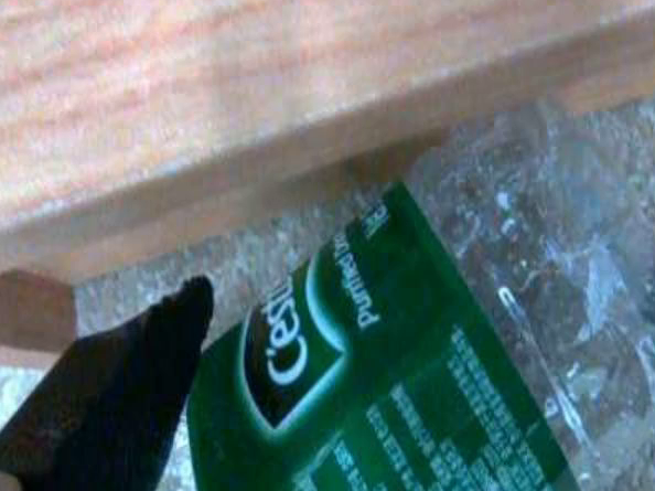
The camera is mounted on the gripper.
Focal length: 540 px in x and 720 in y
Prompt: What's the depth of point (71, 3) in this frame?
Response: The range from the camera to point (71, 3) is 91 mm.

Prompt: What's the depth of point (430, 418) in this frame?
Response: The range from the camera to point (430, 418) is 88 mm.

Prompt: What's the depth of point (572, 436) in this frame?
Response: The range from the camera to point (572, 436) is 88 mm.

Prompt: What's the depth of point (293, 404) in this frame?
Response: The range from the camera to point (293, 404) is 98 mm.

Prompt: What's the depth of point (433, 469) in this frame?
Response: The range from the camera to point (433, 469) is 87 mm.

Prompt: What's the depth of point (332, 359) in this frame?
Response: The range from the camera to point (332, 359) is 97 mm.

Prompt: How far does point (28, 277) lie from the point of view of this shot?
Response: Along the camera's viewing axis, point (28, 277) is 149 mm out.

